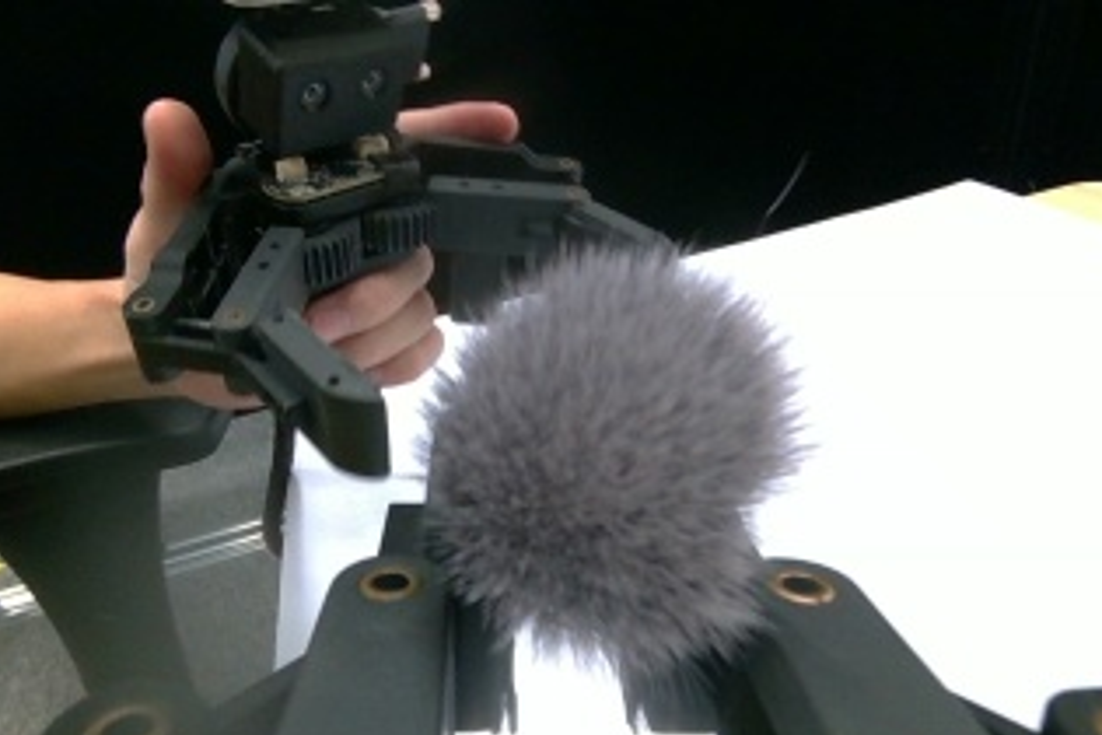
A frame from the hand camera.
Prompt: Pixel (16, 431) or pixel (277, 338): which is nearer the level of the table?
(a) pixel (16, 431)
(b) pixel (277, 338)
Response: (a) pixel (16, 431)

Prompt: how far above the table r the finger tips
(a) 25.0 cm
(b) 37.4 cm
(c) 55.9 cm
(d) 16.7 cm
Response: (d) 16.7 cm

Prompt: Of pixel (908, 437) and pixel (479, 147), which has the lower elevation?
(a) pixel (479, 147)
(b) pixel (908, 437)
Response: (b) pixel (908, 437)

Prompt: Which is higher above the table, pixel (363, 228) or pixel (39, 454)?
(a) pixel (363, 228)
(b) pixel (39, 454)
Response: (a) pixel (363, 228)

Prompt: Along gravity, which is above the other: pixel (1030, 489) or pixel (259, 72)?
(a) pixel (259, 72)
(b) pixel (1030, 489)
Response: (a) pixel (259, 72)

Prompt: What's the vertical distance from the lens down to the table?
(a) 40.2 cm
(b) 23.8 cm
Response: (b) 23.8 cm

